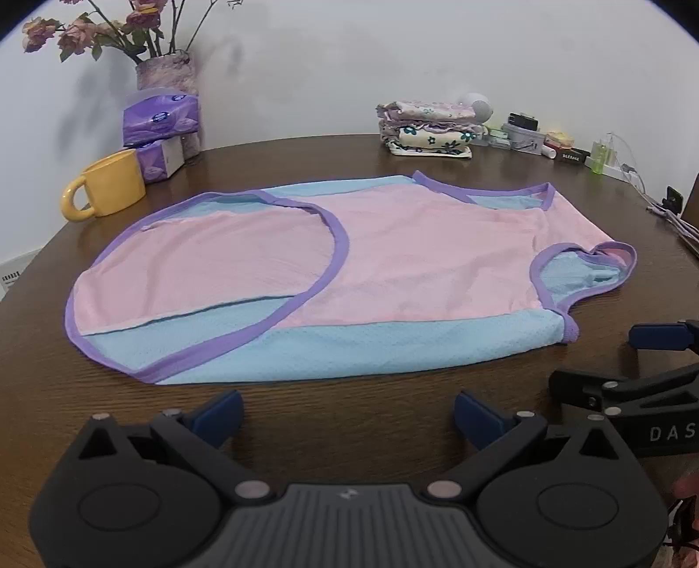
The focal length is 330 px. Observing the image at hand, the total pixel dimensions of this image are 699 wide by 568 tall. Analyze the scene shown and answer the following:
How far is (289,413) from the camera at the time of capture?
14.9cm

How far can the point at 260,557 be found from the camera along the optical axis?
0.035 meters

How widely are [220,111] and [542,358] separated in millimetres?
763

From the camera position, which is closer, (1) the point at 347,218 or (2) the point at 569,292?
(2) the point at 569,292

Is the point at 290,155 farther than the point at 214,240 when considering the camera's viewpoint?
Yes

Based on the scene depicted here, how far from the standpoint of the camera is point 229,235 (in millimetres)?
291

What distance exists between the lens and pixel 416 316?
20.1 centimetres

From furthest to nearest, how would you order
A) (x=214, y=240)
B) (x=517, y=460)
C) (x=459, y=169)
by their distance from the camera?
(x=459, y=169), (x=214, y=240), (x=517, y=460)

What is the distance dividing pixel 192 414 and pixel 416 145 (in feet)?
1.833

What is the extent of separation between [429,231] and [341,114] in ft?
1.764

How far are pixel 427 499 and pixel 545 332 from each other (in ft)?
0.559

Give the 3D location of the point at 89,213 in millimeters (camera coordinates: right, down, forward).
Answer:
(-388, -117, 367)

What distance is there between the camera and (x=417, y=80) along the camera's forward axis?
2.166ft

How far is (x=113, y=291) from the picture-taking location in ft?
0.740

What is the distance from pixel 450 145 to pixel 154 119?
20.29 inches

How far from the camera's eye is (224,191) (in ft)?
1.321

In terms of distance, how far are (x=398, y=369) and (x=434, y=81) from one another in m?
0.756

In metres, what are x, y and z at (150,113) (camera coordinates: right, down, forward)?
(-0.327, -0.295, 0.416)

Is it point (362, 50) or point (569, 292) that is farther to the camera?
point (362, 50)

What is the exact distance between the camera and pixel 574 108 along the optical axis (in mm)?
713

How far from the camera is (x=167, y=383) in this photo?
0.158 meters

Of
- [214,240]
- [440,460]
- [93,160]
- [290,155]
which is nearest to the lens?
[440,460]

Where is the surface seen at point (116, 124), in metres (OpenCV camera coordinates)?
(-0.558, -0.407, 0.572)
